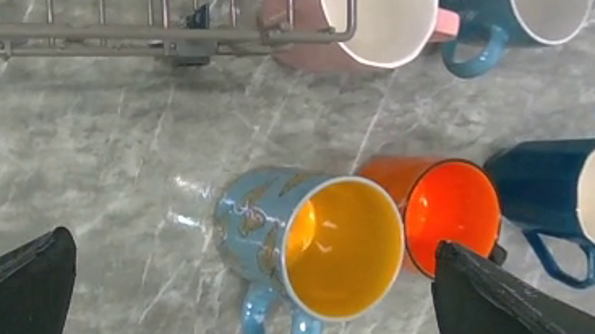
Prompt: Nudge the blue cup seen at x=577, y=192 a little leftward in the picture: are the light blue mug seen at x=315, y=237 and the blue cup then further apart or closer together? Return JSON.
Response: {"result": "closer together"}

Prompt: To shove the blue cup toward the middle of the image, which side of it do you press on, left or right? Return JSON.
Response: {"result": "right"}

Prompt: Would it be wrong to say the gripper is to the right of the pale pink mug seen at x=401, y=17 in the wrist camera image? Return JSON.
Response: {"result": "yes"}

Prompt: In a list sorted by increasing x-coordinate, would an object exactly at the image centre come before or after the pale pink mug seen at x=401, y=17? Return JSON.
Response: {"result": "before"}

